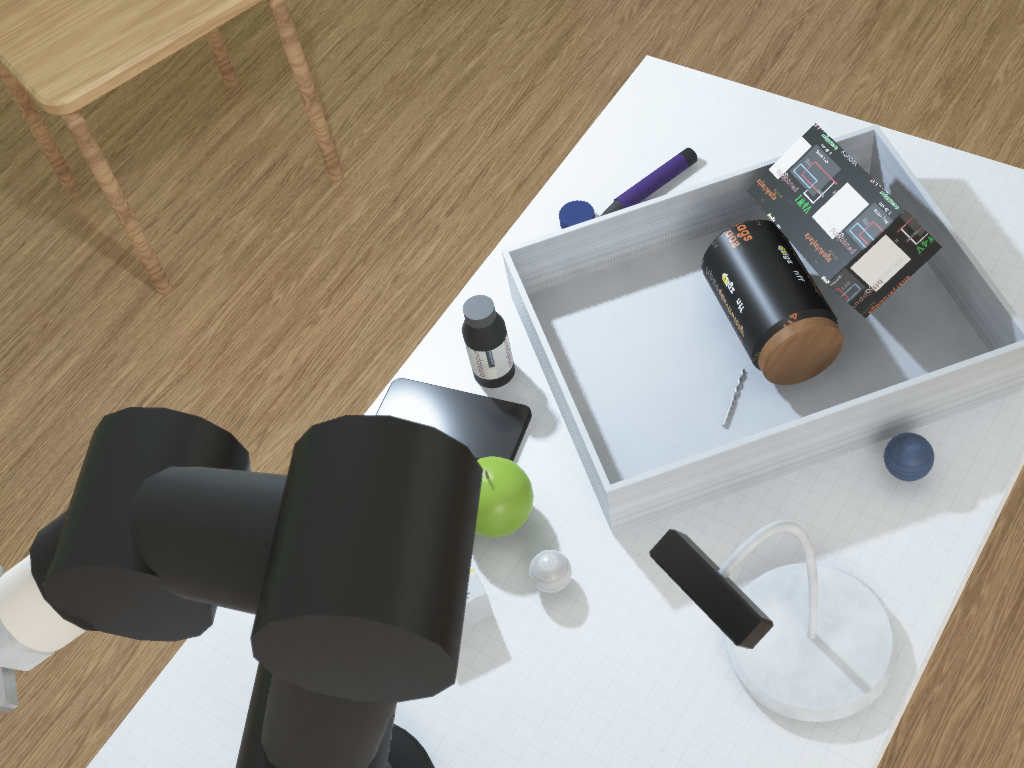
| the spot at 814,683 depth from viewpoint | 1.07 m |
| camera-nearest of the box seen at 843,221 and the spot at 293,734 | the spot at 293,734 |
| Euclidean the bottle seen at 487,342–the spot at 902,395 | 0.38 m |
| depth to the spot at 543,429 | 1.27 m |
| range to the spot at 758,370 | 1.28 m |
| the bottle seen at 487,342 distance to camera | 1.25 m |
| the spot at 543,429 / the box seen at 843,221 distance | 0.34 m |
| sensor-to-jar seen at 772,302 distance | 1.22 m |
